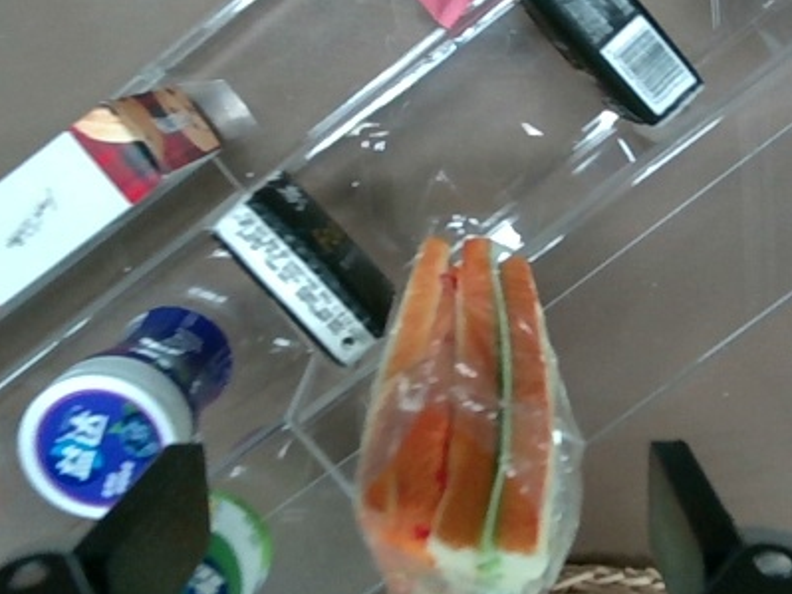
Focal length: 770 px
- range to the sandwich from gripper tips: 4.3 centimeters
